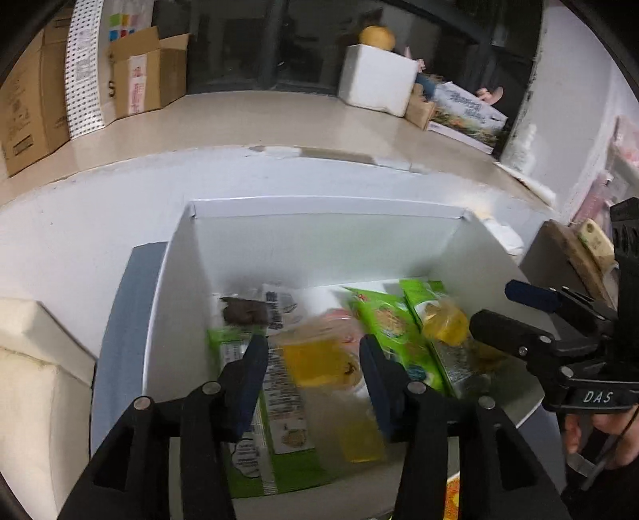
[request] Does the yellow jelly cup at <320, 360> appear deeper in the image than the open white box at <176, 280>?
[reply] yes
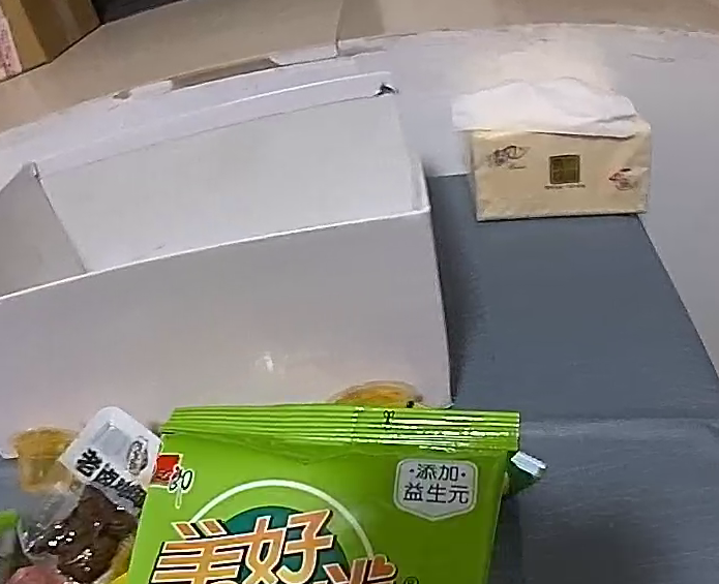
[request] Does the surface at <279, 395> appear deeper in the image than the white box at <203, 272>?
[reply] yes
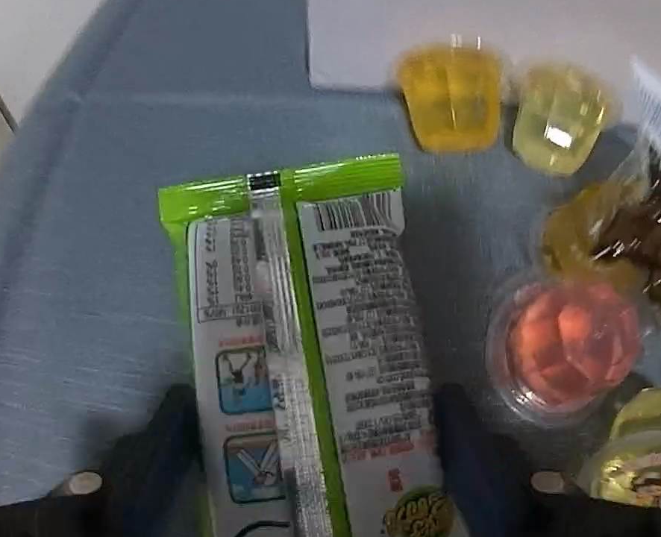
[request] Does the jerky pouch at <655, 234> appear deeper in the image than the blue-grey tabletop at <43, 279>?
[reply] no
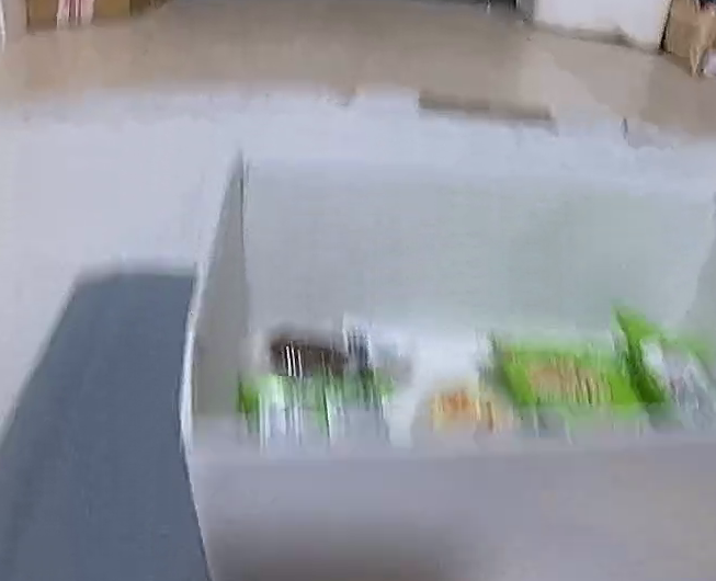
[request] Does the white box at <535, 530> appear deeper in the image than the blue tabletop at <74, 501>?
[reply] no
